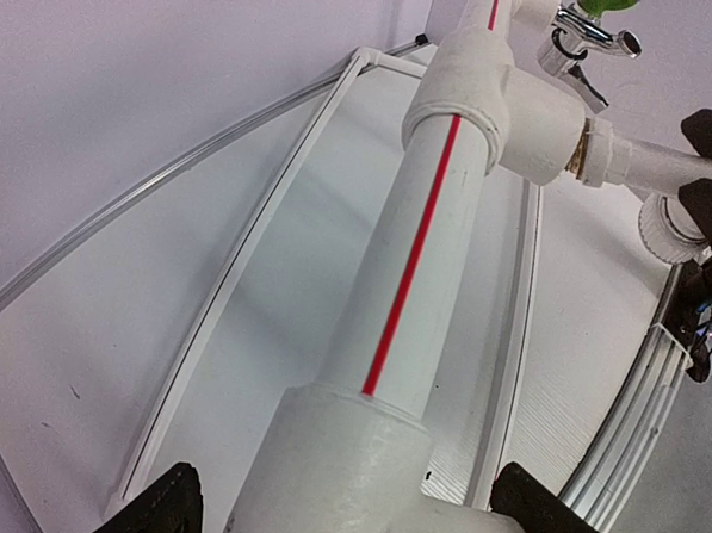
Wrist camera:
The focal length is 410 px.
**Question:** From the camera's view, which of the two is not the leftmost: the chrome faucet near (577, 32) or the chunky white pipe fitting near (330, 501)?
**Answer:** the chrome faucet

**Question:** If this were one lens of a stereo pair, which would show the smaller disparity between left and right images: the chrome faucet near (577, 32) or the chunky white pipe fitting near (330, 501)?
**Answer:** the chrome faucet

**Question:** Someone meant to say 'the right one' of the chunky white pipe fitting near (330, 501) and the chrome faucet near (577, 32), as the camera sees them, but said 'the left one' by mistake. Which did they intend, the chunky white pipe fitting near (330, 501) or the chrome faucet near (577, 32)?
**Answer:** the chrome faucet

